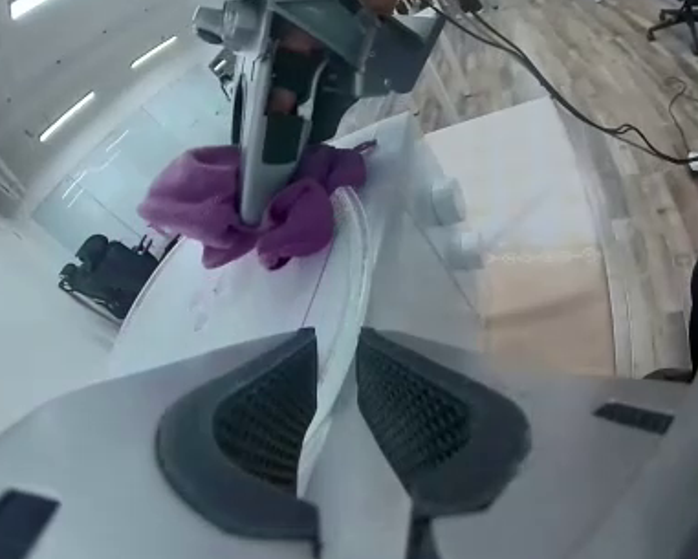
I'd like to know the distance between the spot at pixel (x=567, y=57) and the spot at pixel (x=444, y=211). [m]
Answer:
about 2.46 meters
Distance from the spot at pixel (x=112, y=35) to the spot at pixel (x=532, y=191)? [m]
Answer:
about 6.09 meters
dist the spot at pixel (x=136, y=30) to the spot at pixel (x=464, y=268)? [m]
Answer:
about 6.26 meters
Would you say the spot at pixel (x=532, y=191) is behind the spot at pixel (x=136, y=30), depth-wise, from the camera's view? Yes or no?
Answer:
no
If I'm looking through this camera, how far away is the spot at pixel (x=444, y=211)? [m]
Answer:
about 0.22 meters
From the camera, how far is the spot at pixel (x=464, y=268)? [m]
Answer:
about 0.26 meters
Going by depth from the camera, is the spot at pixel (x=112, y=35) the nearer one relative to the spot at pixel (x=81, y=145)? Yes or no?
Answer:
yes
